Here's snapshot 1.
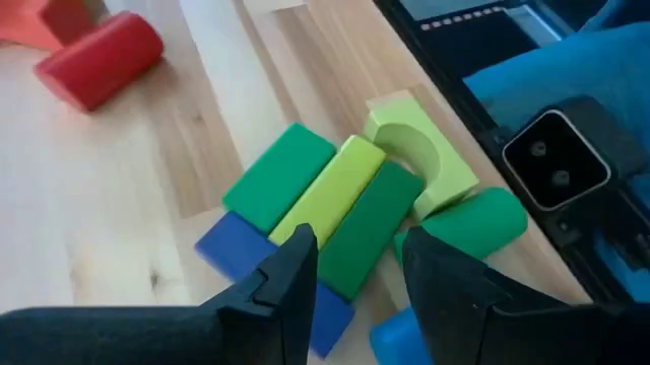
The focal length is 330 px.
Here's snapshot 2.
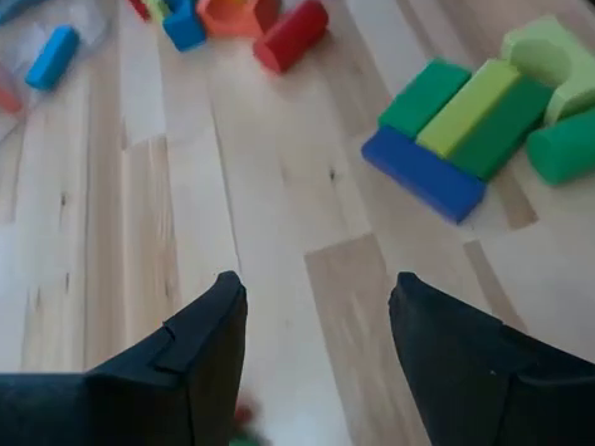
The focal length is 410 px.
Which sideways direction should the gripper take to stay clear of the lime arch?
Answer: left
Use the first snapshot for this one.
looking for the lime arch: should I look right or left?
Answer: right
